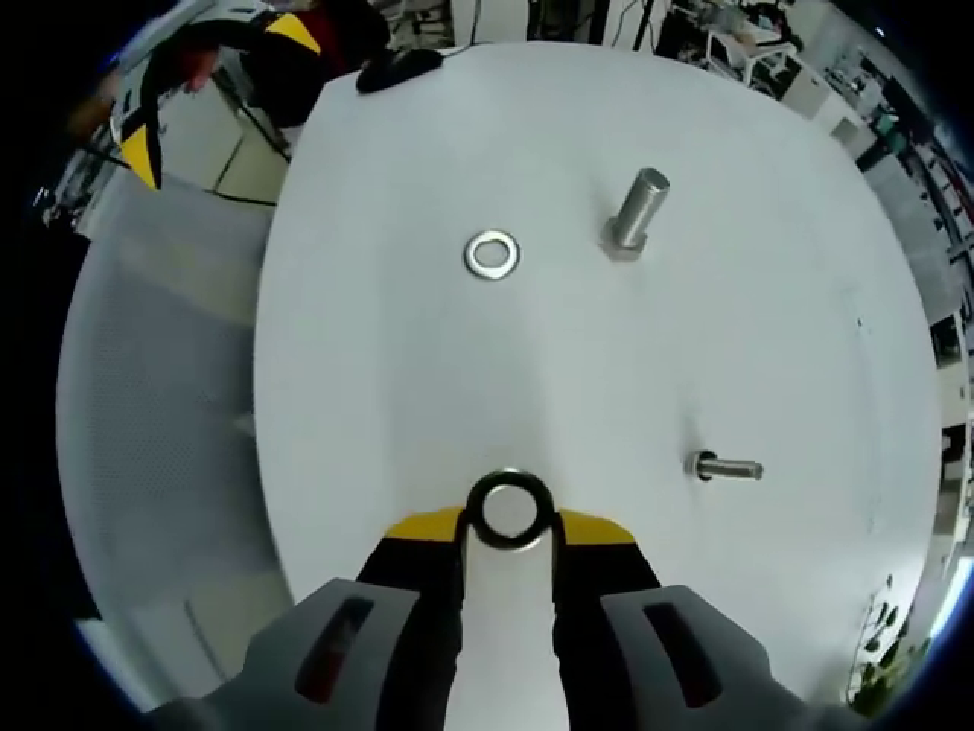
Confirm or deny: the loose washer at pixel <490, 253> is wider than 2 centimeters. Answer yes or no.
yes
which of the loose washer at pixel <490, 253> and the small bolt at pixel <726, 468> does the camera see from farther away
the loose washer
please estimate depth for the held washer at pixel <510, 477>
In centimetres, please.
12.9 centimeters
Tell me the distance from the camera to the large bolt at pixel <638, 210>. In centimetres, please.
15.3 centimeters
